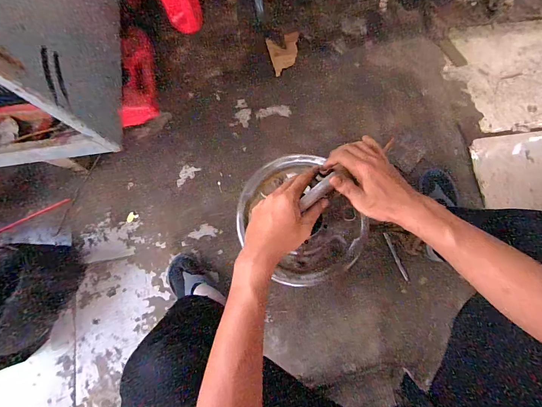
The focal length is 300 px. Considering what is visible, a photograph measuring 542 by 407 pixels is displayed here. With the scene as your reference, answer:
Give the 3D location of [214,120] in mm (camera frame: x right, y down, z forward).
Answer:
(-174, -263, 958)

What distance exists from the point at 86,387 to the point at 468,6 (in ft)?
5.300

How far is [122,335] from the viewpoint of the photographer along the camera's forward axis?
852 mm

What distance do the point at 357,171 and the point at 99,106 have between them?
602 millimetres

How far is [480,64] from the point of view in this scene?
0.931 metres

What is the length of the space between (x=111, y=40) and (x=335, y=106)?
626mm

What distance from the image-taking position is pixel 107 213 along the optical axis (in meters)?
0.918

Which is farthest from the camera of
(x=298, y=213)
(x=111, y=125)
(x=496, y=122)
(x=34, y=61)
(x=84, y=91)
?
(x=496, y=122)

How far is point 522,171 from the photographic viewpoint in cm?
85.8

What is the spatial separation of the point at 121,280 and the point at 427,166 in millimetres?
921

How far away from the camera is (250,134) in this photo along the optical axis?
0.941 meters

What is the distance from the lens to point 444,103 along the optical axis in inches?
35.68

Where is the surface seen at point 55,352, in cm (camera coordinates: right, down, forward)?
(-54.8, 37.9, 84.2)

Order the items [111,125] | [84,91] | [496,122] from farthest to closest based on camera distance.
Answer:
[496,122] → [111,125] → [84,91]

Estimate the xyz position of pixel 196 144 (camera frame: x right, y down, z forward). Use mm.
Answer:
(-222, -181, 935)

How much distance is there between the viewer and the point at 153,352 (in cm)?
42.2

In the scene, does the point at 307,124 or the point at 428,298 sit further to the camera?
the point at 307,124

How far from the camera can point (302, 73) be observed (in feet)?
3.130

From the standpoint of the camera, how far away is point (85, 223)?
915 millimetres

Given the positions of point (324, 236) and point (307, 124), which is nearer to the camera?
point (324, 236)

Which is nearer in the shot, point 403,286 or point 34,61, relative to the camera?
point 34,61

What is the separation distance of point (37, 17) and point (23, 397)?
0.886m

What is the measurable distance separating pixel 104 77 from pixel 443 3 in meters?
1.059
